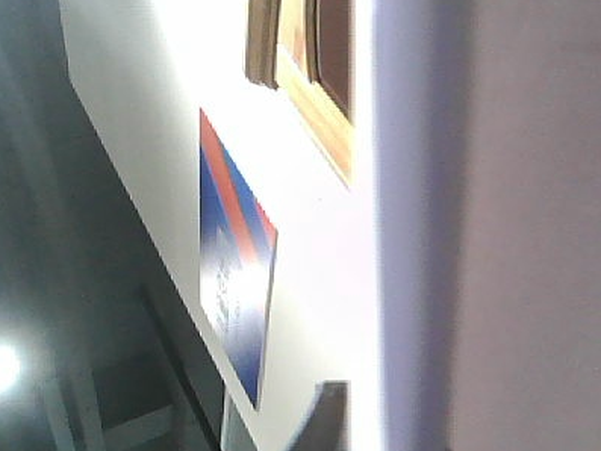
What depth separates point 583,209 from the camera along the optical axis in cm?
33.2

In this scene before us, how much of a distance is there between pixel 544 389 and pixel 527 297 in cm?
4.9

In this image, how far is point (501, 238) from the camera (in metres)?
0.350

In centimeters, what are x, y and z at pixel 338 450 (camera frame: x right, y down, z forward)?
(0.5, 2.8, 9.1)

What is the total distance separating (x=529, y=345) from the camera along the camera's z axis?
1.191ft

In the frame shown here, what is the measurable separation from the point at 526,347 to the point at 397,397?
0.283m

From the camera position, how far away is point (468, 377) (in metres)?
0.377

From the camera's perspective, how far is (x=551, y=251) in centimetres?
34.4

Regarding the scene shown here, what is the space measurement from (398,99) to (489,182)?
10.78 inches

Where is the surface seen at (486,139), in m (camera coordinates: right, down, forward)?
(0.086, -0.039, 0.339)

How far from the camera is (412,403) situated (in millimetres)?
93

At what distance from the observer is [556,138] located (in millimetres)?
326

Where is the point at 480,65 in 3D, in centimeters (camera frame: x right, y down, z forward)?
(8.0, -7.1, 32.9)

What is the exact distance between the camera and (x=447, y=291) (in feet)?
1.182

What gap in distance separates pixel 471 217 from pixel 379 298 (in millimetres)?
286

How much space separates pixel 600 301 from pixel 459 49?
13.6 cm

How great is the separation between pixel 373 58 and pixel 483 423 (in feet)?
1.107

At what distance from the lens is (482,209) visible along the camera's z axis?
349 mm
